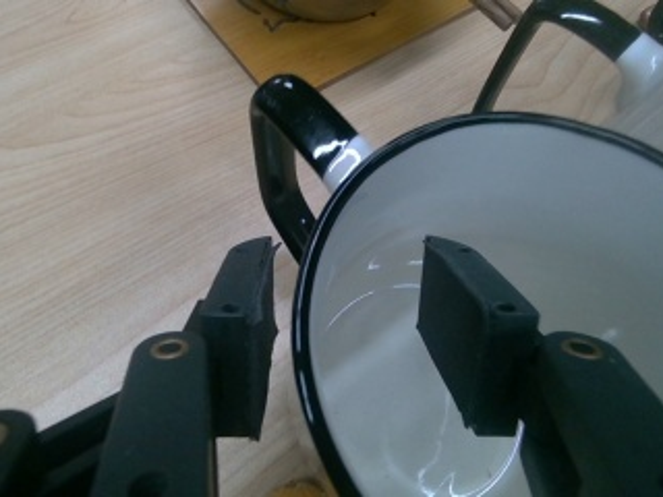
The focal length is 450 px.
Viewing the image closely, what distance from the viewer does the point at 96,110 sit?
19.1 centimetres

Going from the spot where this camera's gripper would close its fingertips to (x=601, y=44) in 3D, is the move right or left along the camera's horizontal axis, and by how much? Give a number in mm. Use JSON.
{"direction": "right", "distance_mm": 68}

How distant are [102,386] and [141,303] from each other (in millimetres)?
31

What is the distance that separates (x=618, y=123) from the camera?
0.412ft

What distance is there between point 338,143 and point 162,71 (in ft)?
0.476

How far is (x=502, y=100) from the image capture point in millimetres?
222

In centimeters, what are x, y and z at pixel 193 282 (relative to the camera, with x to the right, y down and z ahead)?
(-5.3, 1.3, 16.9)

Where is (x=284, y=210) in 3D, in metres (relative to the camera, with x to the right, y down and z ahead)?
(-0.015, -0.012, 0.144)

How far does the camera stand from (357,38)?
0.725ft

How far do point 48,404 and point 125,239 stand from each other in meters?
0.064

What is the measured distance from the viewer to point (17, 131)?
0.183m

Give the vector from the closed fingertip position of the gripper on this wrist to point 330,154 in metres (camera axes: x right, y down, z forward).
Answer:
(-0.003, -0.028, -0.016)

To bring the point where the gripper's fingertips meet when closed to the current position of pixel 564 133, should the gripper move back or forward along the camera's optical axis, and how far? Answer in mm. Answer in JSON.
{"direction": "back", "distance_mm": 20}

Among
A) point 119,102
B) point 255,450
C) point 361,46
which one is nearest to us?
point 255,450

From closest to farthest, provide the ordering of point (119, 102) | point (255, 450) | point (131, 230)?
1. point (255, 450)
2. point (131, 230)
3. point (119, 102)

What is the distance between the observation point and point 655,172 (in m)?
0.095

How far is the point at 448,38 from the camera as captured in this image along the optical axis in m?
0.233

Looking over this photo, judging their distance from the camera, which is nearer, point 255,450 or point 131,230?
point 255,450

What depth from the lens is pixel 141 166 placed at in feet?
0.604

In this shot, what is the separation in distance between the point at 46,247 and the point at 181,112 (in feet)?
0.262

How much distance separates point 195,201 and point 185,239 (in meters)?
0.017

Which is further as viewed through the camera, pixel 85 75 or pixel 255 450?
pixel 85 75

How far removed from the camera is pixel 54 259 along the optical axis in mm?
165

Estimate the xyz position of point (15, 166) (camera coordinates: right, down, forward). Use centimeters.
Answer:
(-13.1, -3.4, 17.7)

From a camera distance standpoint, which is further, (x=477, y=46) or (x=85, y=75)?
(x=477, y=46)

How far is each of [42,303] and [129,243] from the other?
37 millimetres

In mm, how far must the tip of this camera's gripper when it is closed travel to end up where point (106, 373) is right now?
97
